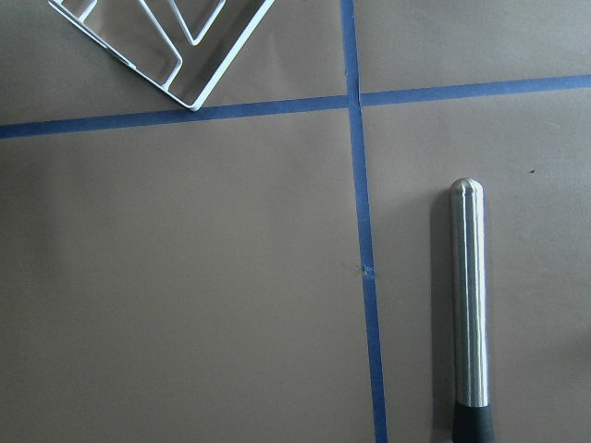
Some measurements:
Q1. If I'm looking through this camera, how far away is the surface at column 355, row 412? Tell me briefly.
A1. It's about 34.1 cm away.

Q2. What's the distance to the steel rod near column 468, row 305 from the camera position? Tell me briefly.
A2. 32.4 cm.

Q3. Depth estimate for the surface at column 532, row 47, please. Tell me briefly.
A3. Maybe 33.2 cm.

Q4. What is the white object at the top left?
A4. Part of a white wire rack

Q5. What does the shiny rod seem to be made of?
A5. The shiny rod seems to be made of metal, probably steel.

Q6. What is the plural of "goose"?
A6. The plural of "goose" is "geese".

Q7. Estimate the distance between the camera and the surface at column 43, row 227. Tell me briefly.
A7. The surface at column 43, row 227 sits about 32.7 cm away.

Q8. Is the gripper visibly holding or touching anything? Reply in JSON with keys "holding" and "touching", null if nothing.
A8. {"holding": null, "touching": null}

